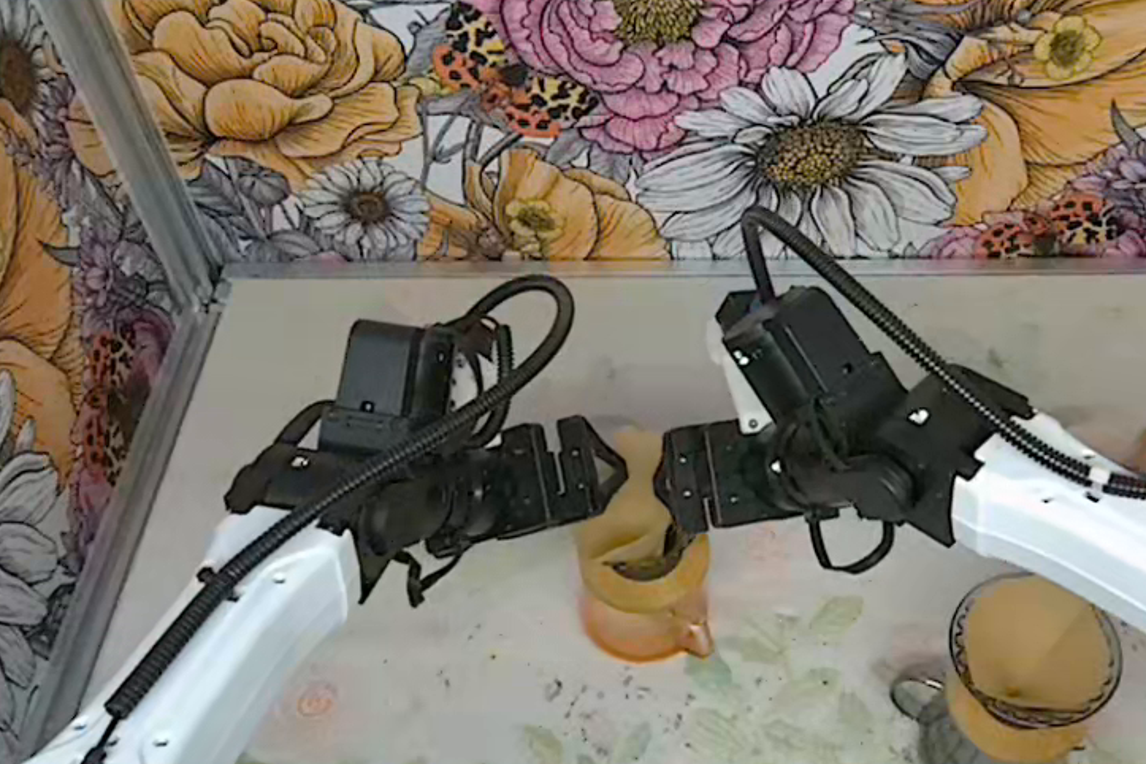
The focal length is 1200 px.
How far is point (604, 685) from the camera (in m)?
0.946
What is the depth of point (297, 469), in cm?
60.7
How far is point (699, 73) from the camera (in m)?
1.110
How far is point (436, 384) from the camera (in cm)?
68.3
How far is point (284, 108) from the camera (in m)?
1.140
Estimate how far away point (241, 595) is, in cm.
53.0
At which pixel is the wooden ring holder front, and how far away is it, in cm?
(981, 733), 80.8 cm
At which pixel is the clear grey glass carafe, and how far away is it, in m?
(916, 682), 0.869 m
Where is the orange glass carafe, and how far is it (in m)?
(636, 636), 0.973 m
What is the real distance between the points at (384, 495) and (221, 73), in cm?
66.8
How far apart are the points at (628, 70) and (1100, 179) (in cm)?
48.7
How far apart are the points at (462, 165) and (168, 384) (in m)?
0.371
